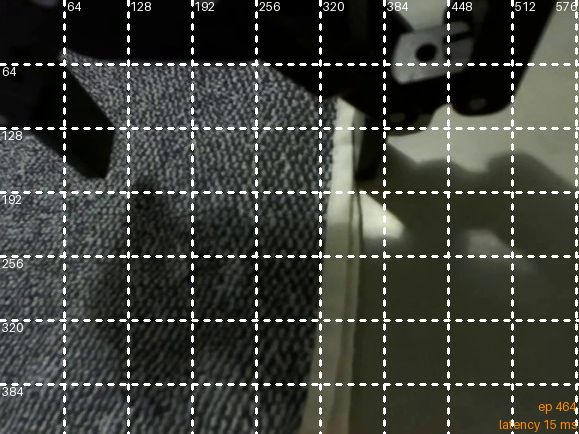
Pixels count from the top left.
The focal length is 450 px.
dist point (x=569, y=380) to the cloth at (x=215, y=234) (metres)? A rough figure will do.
0.11
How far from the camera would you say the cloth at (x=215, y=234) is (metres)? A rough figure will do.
0.15
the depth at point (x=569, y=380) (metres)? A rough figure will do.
0.11
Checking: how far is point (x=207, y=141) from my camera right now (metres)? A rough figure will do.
0.17
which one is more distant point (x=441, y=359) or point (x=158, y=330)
point (x=158, y=330)
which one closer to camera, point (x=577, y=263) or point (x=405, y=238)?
point (x=577, y=263)
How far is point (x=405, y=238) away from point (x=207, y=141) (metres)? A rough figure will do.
0.08
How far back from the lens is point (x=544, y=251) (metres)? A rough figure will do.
0.12
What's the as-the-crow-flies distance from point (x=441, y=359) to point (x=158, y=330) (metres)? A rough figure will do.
0.09
